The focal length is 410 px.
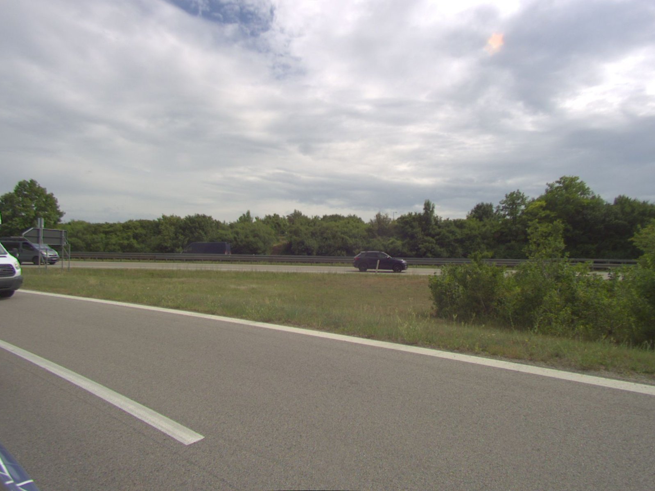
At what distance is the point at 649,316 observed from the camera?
9946mm

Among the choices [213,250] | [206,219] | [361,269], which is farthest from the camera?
[206,219]

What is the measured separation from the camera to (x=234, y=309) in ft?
33.3

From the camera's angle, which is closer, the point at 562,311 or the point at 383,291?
the point at 562,311

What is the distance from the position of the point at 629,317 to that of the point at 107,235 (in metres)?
68.3

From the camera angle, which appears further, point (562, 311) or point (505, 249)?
point (505, 249)

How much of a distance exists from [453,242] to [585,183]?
1914 cm

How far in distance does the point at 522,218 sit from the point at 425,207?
1399 cm

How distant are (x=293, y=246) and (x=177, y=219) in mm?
21642

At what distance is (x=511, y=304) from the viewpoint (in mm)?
12381

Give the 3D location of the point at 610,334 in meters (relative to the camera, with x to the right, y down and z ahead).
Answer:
(7.21, 2.22, 10.63)

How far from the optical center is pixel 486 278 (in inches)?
526

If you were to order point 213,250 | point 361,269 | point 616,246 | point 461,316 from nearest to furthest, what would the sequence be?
point 461,316 < point 361,269 < point 213,250 < point 616,246

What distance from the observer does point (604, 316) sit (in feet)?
41.4

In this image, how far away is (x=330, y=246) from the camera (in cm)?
5874

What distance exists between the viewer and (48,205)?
66.1 meters

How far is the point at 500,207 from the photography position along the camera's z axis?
198 ft

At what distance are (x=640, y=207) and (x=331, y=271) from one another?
49.4 meters

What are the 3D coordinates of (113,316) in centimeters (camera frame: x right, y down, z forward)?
(-474, 154, 892)

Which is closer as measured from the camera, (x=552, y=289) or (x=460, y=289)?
(x=552, y=289)

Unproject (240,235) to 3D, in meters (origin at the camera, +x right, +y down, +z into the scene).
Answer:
(-13.20, -1.48, 61.70)

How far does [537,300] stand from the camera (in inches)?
476

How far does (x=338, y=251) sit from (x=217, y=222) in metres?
21.6
